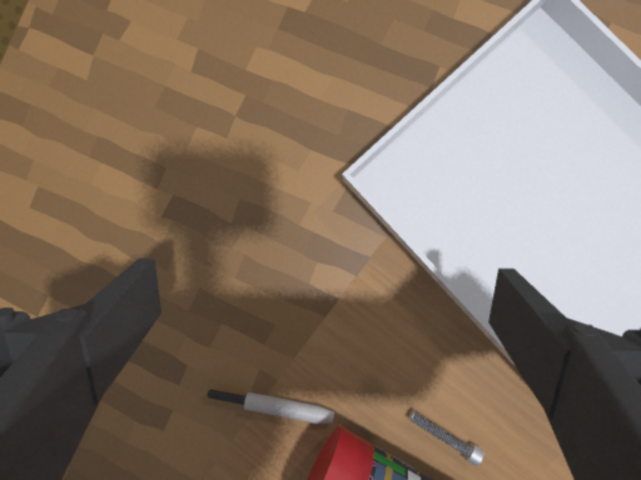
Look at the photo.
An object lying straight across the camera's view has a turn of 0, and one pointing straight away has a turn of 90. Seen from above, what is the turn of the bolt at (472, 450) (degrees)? ~31 deg
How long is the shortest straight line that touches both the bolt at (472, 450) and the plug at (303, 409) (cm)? ~3.3 cm
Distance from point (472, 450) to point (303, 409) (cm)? ~7.4 cm
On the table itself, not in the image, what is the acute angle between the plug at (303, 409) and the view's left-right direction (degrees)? ~9 deg
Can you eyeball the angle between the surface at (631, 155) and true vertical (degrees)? ~90 deg
